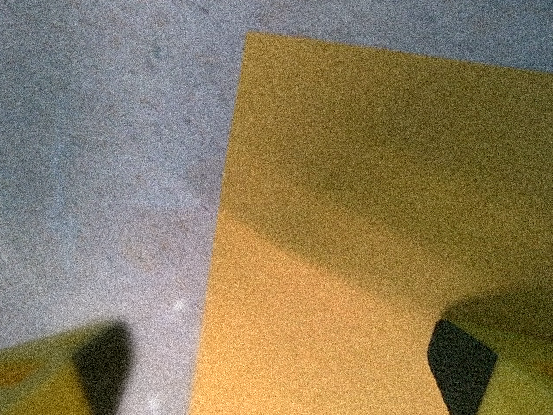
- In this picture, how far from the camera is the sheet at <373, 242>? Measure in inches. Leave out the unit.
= 3.8
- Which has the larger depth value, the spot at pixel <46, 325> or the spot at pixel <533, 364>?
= spot at pixel <46, 325>
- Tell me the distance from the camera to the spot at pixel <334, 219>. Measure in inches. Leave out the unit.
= 4.1
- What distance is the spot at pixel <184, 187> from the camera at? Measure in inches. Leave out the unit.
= 5.3
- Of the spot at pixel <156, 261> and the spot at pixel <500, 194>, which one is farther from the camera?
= spot at pixel <156, 261>
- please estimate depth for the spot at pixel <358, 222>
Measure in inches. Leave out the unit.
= 3.9
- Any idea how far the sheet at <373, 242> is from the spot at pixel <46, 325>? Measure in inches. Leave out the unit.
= 9.7
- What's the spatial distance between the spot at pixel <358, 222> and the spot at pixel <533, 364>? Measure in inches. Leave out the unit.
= 2.0
